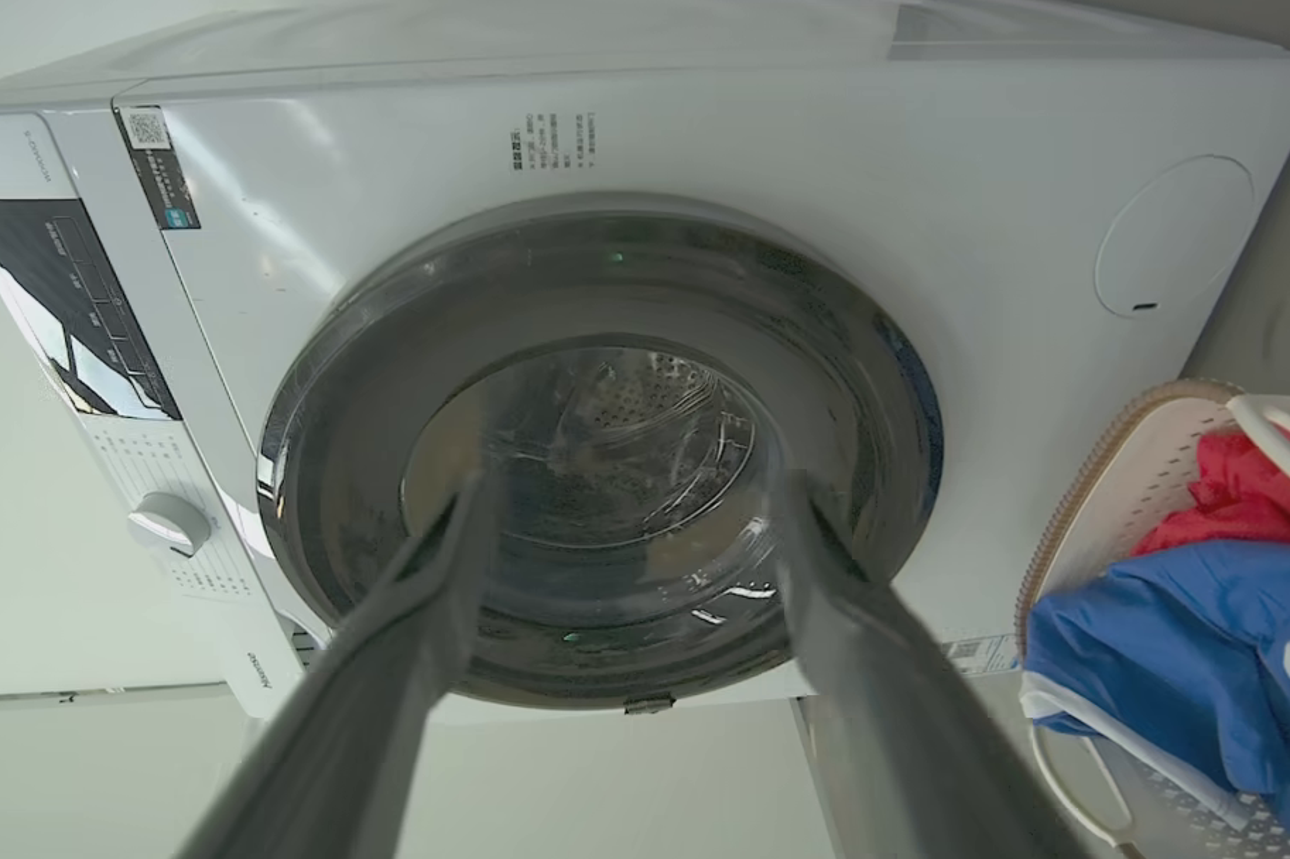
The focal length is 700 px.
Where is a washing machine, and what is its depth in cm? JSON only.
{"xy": [616, 247], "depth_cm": 37.2}
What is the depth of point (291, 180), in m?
0.378
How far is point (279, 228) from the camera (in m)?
0.394
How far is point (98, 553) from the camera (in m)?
1.314
